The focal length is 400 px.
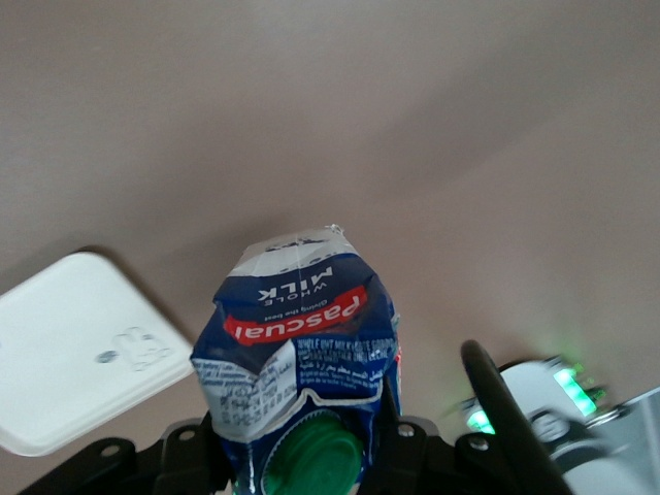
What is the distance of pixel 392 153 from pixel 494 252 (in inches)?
8.19

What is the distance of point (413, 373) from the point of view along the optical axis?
62.5cm

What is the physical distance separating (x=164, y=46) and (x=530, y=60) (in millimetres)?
390

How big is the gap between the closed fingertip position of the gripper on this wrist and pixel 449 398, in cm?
57.1

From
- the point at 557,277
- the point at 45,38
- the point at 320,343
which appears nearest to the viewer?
the point at 320,343

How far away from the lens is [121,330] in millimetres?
506

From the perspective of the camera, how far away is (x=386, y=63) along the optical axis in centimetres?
42.3

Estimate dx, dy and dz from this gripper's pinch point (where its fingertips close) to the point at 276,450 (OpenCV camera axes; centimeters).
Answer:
(-0.5, -0.4, -5.4)

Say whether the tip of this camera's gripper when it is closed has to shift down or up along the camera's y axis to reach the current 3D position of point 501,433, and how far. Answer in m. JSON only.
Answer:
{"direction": "down", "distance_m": 0.049}

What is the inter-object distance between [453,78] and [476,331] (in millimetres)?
366

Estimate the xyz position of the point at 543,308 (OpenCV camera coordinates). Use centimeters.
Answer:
(32.3, 9.1, 60.6)

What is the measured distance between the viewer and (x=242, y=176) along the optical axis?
45.3 centimetres

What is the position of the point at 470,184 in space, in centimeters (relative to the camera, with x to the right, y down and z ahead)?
(17.2, -8.1, 49.7)

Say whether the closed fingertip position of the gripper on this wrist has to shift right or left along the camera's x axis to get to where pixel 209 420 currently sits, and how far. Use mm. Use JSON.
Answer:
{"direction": "left", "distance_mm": 27}

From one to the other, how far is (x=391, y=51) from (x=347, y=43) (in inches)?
1.89

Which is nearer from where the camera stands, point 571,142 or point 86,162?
point 86,162

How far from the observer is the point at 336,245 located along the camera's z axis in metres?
0.19

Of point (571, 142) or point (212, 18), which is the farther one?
point (571, 142)

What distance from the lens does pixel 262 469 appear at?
11.1 cm

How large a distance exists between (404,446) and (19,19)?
478mm

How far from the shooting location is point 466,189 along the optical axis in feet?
1.64

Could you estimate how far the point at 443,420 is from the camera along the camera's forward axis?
2.245 feet

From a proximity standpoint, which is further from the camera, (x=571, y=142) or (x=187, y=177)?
(x=571, y=142)

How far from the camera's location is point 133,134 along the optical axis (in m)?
0.42

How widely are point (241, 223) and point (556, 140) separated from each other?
0.40 meters

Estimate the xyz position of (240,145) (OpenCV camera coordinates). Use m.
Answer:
(-0.101, -0.114, 0.438)

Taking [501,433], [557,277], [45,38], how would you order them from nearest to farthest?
[501,433], [45,38], [557,277]
